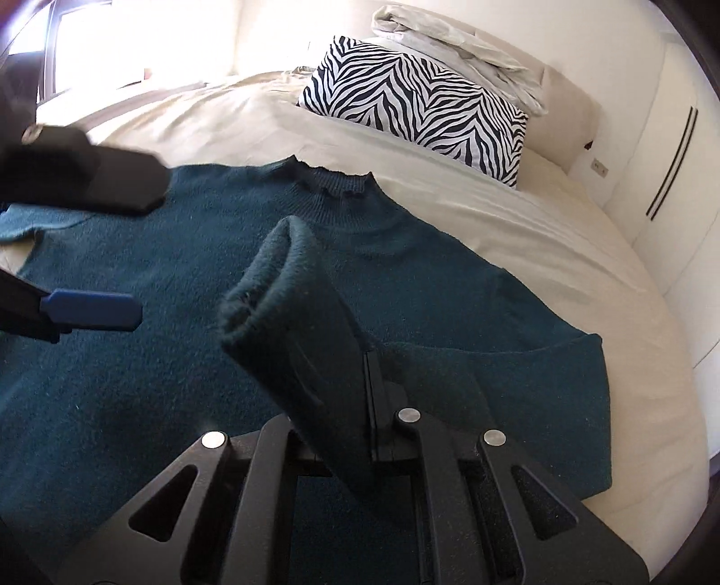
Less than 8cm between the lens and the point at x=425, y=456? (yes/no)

Yes

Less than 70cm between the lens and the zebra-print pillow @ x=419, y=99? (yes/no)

Yes

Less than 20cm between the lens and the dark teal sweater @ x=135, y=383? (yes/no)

Yes

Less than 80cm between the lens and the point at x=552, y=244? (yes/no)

Yes

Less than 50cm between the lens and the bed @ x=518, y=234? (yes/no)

Yes

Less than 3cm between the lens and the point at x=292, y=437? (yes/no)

No

